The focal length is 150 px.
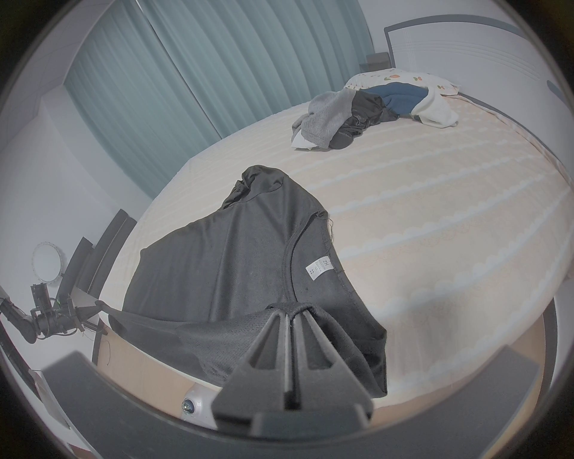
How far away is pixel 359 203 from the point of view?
8.86 inches

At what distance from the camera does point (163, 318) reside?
21.3 cm

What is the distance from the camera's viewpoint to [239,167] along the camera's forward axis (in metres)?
0.513

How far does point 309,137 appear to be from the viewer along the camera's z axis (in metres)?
0.346

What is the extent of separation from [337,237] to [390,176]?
0.155m

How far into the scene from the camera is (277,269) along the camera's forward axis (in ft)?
0.676

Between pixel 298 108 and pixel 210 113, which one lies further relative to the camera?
pixel 210 113

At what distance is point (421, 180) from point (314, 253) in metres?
0.219

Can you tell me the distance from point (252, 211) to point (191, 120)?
1779mm

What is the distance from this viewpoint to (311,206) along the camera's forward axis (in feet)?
0.817

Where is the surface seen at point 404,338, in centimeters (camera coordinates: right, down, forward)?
(11.0, 10.2, 10.4)

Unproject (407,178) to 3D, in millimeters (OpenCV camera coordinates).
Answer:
(206, -86, 215)

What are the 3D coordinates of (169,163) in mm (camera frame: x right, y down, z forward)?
(-1572, -886, 1671)

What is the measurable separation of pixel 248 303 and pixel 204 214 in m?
0.314

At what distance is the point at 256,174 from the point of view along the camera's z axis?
0.385m

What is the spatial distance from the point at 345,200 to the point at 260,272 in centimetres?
17.2

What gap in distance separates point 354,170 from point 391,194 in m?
0.096

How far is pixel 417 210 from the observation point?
177 mm

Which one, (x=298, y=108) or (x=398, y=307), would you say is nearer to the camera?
(x=398, y=307)

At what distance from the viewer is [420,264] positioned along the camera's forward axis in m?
0.138

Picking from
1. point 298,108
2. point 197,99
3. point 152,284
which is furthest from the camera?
point 197,99

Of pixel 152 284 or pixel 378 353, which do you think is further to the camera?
pixel 152 284

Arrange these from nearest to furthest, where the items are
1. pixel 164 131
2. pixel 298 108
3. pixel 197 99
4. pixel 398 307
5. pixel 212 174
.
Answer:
pixel 398 307 → pixel 212 174 → pixel 298 108 → pixel 197 99 → pixel 164 131
